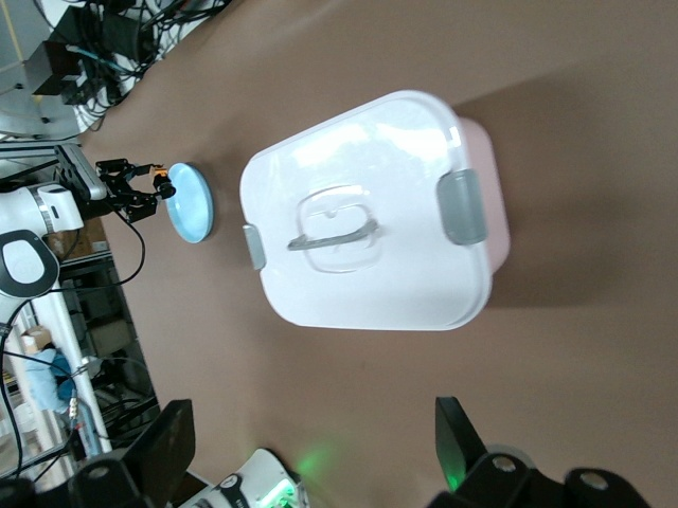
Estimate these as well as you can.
Prompt: Does the surface at (540, 223) fall at a range of less than 0.6 m from the camera?
Response: Yep

Prompt: Report the depth value at the surface at (480, 49). Measure in m. Number only.
Response: 0.466

Prompt: Please report the distance between the lens and the surface at (648, 273). Measure in m. Number only.
Response: 0.411

